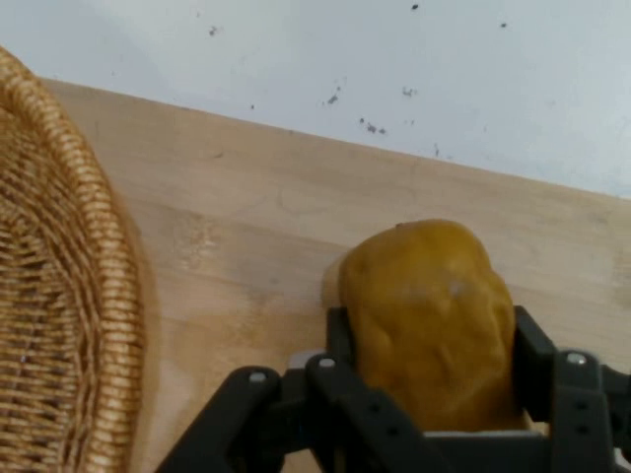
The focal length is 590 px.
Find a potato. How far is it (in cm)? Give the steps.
Position in the image: (427, 314)
Edge pixels: (354, 338), (515, 319)
Size in pixels = √((515 - 354)² + (338 - 319)²) = 162 px
Physical size ≈ 4.4 cm
Distance from the camera = focal length × physical size / size in pixels = 590 × 4.4 / 162 = 16.0 cm
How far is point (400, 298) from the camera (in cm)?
16.4
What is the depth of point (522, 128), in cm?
27.2
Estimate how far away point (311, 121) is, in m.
0.278
